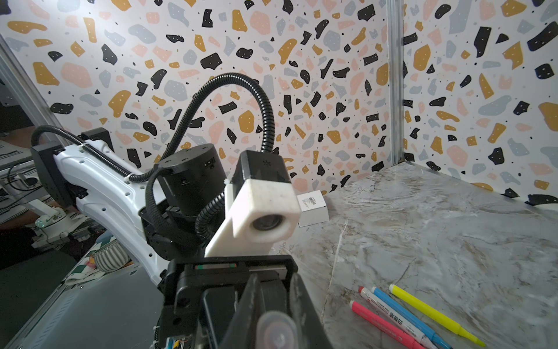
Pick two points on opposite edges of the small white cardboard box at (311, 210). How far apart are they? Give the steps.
True size ≈ 9.4 cm
Edge pixels: (307, 192), (314, 223)
Apparent size = √((314 − 307)² + (223 − 192)²) = 32 px
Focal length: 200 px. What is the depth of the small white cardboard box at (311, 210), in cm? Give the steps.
Distance from the camera = focal length × true size ÷ apparent size = 200 × 9.4 ÷ 32 = 58.8 cm
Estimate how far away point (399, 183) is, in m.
0.635
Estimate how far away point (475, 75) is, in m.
0.485
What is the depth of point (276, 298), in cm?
7.7
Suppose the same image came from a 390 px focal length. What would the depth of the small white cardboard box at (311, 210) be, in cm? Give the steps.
Distance from the camera = focal length × true size ÷ apparent size = 390 × 9.4 ÷ 32 = 114.6 cm
